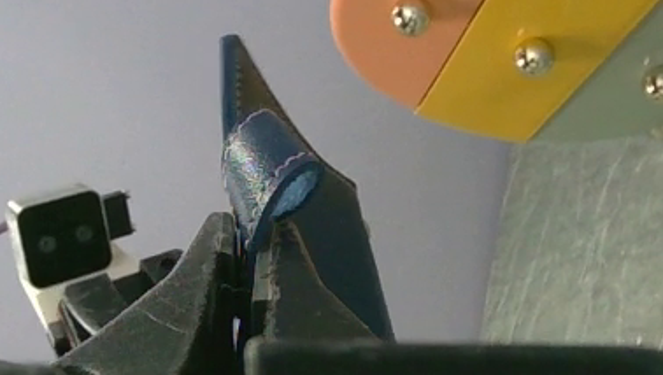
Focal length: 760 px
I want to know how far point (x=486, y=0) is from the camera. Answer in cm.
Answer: Its depth is about 41.4 cm.
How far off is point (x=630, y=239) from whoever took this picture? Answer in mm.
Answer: About 561 mm from the camera.
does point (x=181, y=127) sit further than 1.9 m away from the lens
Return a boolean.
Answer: False
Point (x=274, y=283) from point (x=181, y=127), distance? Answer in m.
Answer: That's roughly 0.741 m.
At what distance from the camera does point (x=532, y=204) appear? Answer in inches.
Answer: Its depth is about 30.1 in.
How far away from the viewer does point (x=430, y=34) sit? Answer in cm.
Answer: 45.0 cm from the camera.
